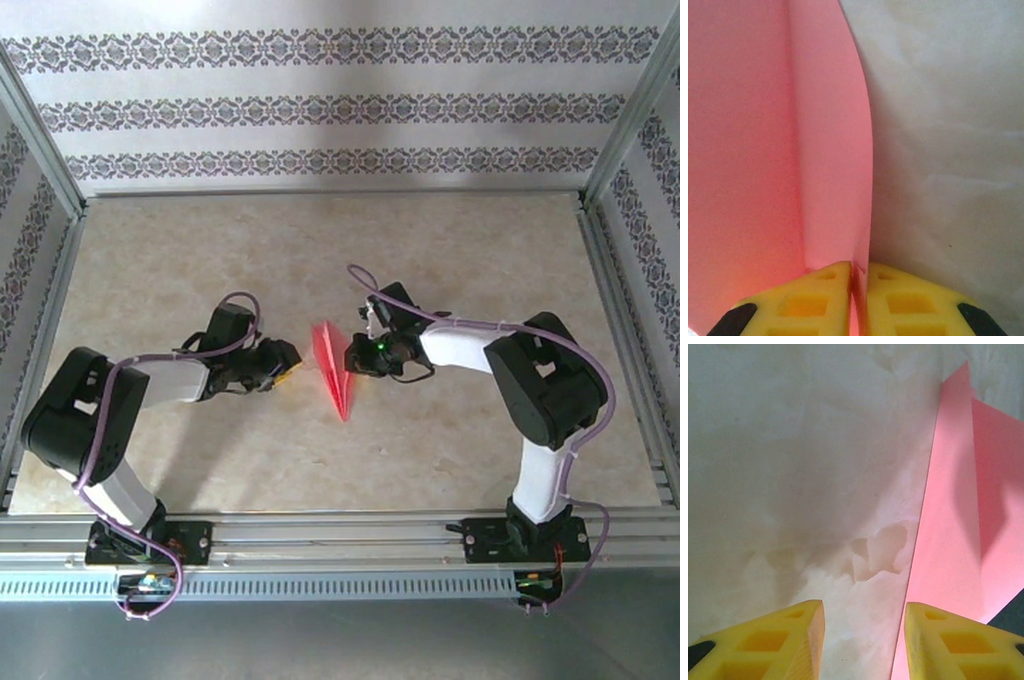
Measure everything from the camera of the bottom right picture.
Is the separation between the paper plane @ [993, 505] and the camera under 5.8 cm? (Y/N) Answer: N
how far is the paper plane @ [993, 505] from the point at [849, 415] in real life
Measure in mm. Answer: Straight line: 72 mm.
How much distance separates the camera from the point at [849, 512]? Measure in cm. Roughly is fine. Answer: Roughly 10 cm from the viewpoint.
